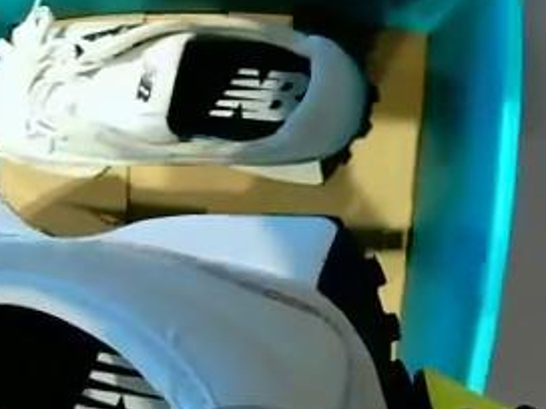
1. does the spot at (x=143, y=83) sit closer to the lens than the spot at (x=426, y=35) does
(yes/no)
yes
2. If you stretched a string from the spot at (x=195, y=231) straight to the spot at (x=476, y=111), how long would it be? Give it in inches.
The estimated distance from the spot at (x=476, y=111) to the spot at (x=195, y=231) is 5.3 inches.
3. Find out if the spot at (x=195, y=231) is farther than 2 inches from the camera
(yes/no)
yes
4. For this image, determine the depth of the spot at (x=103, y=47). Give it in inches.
The range from the camera to the spot at (x=103, y=47) is 8.1 inches.
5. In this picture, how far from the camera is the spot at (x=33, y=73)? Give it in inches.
From the viewpoint of this photo, the spot at (x=33, y=73) is 8.8 inches away.
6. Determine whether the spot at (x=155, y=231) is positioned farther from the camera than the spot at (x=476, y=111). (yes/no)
no
